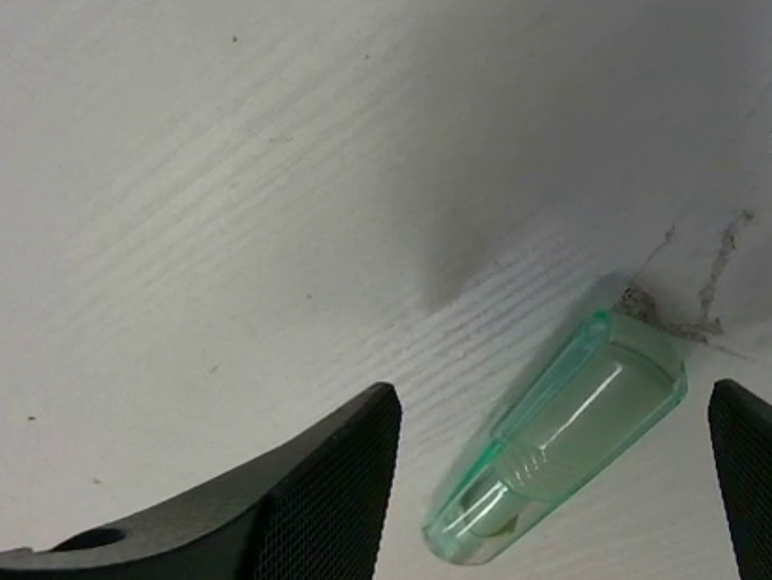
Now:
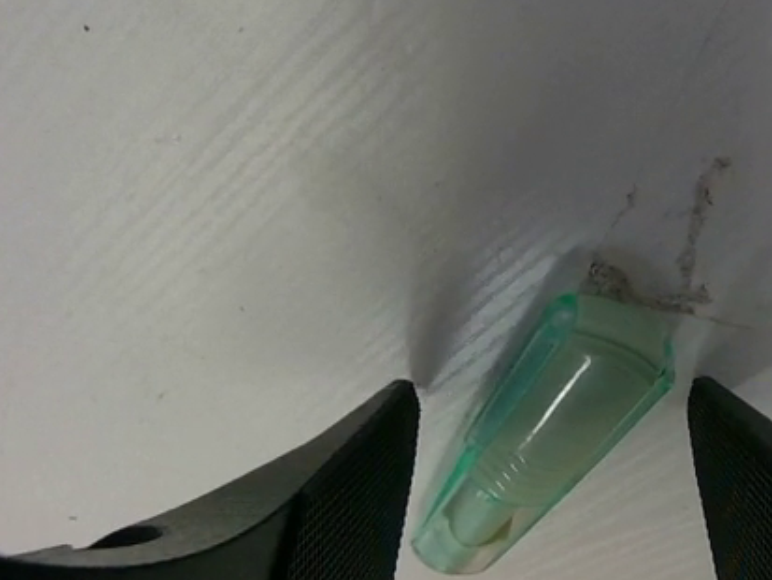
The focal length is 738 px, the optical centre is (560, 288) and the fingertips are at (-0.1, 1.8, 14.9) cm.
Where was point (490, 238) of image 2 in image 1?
[543, 257]
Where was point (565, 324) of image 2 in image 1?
[600, 334]
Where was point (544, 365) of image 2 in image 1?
[578, 370]
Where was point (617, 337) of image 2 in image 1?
[644, 351]
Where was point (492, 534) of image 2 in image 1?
[501, 526]
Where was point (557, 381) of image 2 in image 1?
[589, 384]
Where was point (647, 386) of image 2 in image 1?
[664, 397]
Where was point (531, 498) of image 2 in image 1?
[544, 494]
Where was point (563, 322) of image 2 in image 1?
[599, 333]
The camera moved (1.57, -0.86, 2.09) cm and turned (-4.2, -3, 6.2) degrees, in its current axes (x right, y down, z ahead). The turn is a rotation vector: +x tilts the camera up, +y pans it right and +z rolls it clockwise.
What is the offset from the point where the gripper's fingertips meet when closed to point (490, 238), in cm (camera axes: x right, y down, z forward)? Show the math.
In image 1: (543, 257)
Lens distortion: small
Without the rotation = (543, 257) rotated by (4.2, 3, -6.2) degrees = (575, 203)
Parallax in x = 575 - 490 = 85 px
Pixels from centre = 575 - 560 = 15 px
Depth = (focal length * move right - pixels from centre * move ahead) / parallax = (738 * 1.57 - 15 * 2.09) / 85 = (1158.66 - 31.35) / 85 = 1127.31 / 85 = 13.3 cm
Right of the camera = (x - centre x) * depth / focal length = (490 - 560) * 13.3 / 738 = -1.3 cm
Down from the camera = (y - centre y) * depth / focal length = (238 - 288) * 13.3 / 738 = -0.9 cm
From the fingertips = (right, down, depth) - fingertips = (-1.3, -0.9, 13.3) - (-0.1, 1.8, 14.9) = (-1.2, -2.7, -1.6) cm
If I closed now, would that point be between the fingertips? no
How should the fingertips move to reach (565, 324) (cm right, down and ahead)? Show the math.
In image 1: (600, 334)
Lens distortion: small
Without the rotation = (600, 334) rotated by (4.2, 3, -6.2) degrees = (641, 273)
Parallax in x = 641 - 565 = 76 px
Pixels from centre = 641 - 560 = 81 px
Depth = (focal length * move right - pixels from centre * move ahead) / parallax = (738 * 1.57 - 81 * 2.09) / 76 = (1158.66 - 169.29) / 76 = 989.37 / 76 = 13.0 cm
Right of the camera = (x - centre x) * depth / focal length = (565 - 560) * 13.0 / 738 = 0.1 cm
Down from the camera = (y - centre y) * depth / focal length = (324 - 288) * 13.0 / 738 = 0.6 cm
From the fingertips = (right, down, depth) - fingertips = (0.1, 0.6, 13.0) - (-0.1, 1.8, 14.9) = (0.2, -1.2, -1.9) cm
If I closed now, would that point be between the fingertips? no
